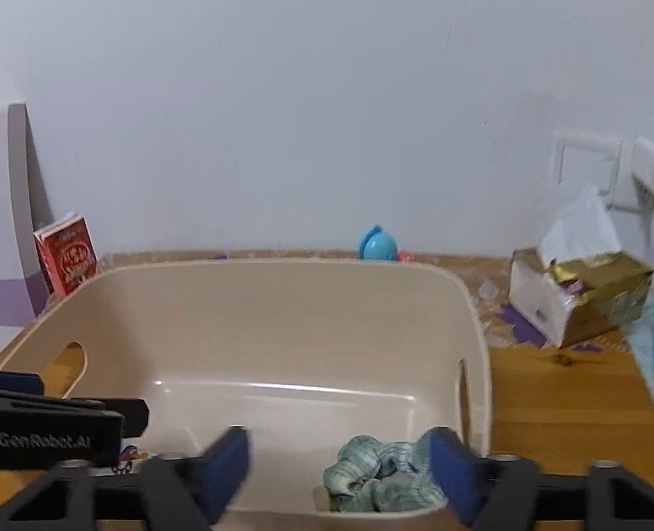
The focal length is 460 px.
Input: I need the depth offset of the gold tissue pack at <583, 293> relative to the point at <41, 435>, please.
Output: ~10.3 in
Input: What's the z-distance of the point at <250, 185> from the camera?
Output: ~24.3 in
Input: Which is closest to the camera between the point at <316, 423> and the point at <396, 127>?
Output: the point at <316, 423>
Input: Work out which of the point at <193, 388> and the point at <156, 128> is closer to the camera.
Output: the point at <193, 388>
